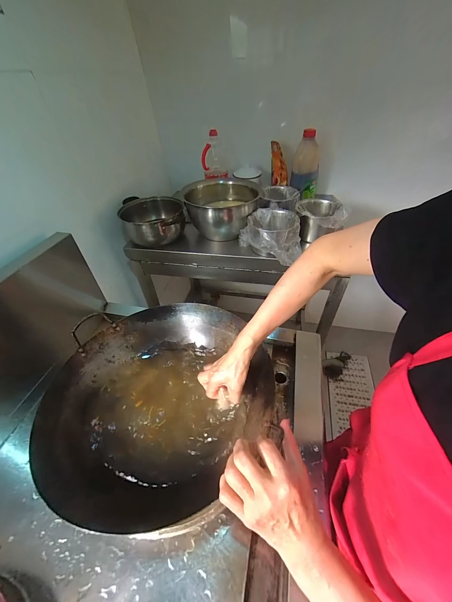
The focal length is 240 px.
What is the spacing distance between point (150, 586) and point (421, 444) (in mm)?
484

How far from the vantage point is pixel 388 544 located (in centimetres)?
25.1

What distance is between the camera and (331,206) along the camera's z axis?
83.9 cm

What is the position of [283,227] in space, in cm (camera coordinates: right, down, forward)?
(19.8, -25.3, 82.1)

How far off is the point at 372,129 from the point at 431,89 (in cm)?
26.5

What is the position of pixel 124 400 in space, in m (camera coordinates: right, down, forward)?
(-0.222, 0.217, 0.522)

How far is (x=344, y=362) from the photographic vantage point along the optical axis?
4.679 ft

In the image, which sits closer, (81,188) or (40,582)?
(40,582)

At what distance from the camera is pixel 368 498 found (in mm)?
312

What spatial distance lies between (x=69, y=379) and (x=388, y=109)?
4.985 feet

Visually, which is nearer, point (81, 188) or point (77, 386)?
point (77, 386)

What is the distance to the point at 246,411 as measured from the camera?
0.451m

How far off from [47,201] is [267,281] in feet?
3.719

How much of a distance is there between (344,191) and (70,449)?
1.563 m

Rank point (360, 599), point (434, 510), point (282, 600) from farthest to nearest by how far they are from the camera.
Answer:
point (282, 600) > point (360, 599) > point (434, 510)

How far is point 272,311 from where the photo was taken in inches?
16.91

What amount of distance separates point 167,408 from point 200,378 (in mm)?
94

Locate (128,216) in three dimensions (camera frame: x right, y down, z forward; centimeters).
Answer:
(-36.2, -31.3, 88.5)

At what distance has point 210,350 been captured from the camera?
0.596m

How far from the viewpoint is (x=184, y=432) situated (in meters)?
0.466

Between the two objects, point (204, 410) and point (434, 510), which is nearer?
point (434, 510)

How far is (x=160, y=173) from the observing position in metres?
1.203

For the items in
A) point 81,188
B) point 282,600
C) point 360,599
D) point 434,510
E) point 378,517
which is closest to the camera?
point 434,510
